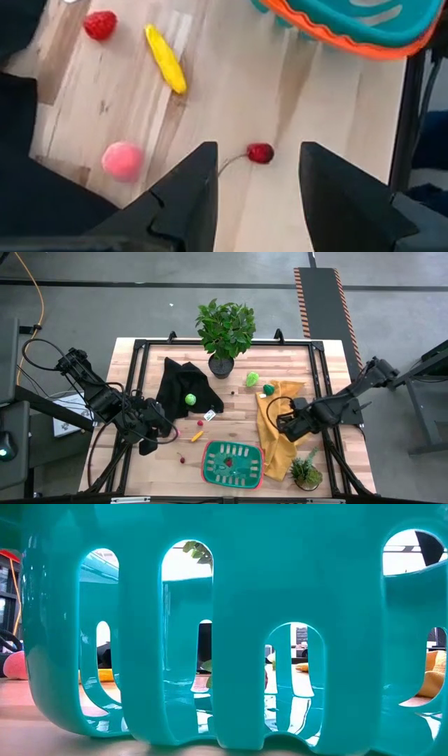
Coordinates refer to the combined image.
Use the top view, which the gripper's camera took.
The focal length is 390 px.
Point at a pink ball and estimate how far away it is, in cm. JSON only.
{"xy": [122, 159], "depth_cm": 30.4}
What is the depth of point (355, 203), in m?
0.071
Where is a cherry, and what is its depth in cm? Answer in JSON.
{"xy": [258, 153], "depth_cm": 34.2}
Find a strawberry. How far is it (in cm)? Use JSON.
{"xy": [100, 25], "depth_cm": 31.9}
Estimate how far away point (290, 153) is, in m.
0.362
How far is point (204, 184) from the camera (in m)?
0.078
